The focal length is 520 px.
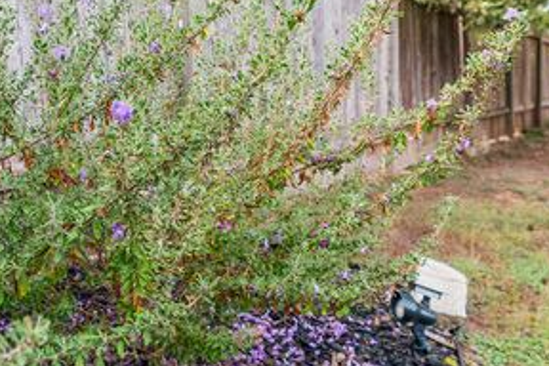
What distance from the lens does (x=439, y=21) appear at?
7595mm

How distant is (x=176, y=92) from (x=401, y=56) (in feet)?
16.4

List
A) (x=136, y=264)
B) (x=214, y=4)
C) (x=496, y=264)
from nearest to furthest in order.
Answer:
(x=136, y=264)
(x=214, y=4)
(x=496, y=264)

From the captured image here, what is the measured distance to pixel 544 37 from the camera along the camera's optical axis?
11.9 m

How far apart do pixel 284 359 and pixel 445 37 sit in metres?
6.56

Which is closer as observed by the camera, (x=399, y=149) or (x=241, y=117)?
(x=241, y=117)

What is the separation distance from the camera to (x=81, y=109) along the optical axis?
56.3 inches

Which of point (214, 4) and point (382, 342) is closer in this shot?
point (214, 4)

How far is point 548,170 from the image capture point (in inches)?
297

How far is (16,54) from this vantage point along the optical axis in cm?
210

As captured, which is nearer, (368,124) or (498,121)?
(368,124)

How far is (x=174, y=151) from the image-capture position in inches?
49.6

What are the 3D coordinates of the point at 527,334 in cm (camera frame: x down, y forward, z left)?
(71, 294, -114)

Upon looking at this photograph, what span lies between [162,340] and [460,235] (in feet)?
10.8

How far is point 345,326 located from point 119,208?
1652mm

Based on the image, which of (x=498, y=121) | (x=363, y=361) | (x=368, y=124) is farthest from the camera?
(x=498, y=121)

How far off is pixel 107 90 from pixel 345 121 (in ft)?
12.8

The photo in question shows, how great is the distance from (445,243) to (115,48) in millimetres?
3148

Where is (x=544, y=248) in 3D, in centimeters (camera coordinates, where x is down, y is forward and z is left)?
(43, 427, -179)

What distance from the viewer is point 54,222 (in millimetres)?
1041

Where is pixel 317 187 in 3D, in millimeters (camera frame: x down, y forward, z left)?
(12, 2362, -156)

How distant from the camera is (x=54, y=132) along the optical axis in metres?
1.36

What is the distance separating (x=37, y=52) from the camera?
1.53 metres
